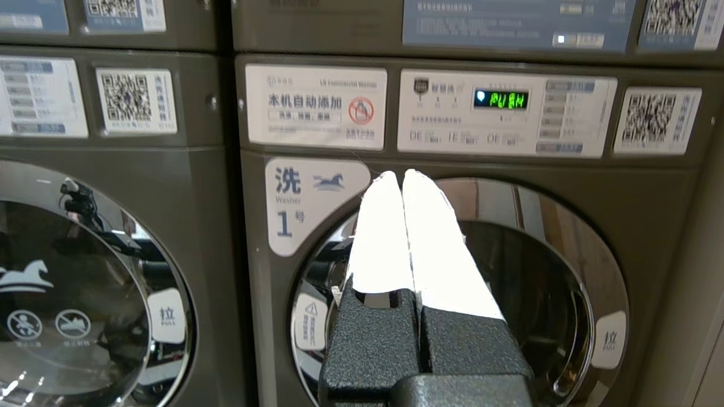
Is the surface at [239, 11] less than 0.7m from the camera?
Options: Yes | No
Yes
Is the distance from the camera to the surface at [203, 391] smaller than the distance from the camera to the surface at [348, 114]?
Options: Yes | No
No
how far away is the surface at [203, 391] from the surface at [183, 38]
Options: 1.155m | 0.588m | 0.824m
0.588m
please estimate depth for the surface at [78, 112]
Options: 0.305m | 0.955m | 1.692m | 0.539m
0.539m
Give the depth of the surface at [171, 210] relative to the camera.
Options: 0.598m | 0.402m
0.598m
Determine whether the surface at [346, 140] is positioned at a distance of less than 0.4m from the camera.
Options: No | Yes
No
What's the range from the camera to the surface at [183, 38]?
Options: 0.809m | 0.526m | 1.246m
0.526m
Measure the surface at [239, 11] to the surface at [78, 112], straight line.
Options: 0.765m | 0.446m | 0.260m | 1.312m
0.260m
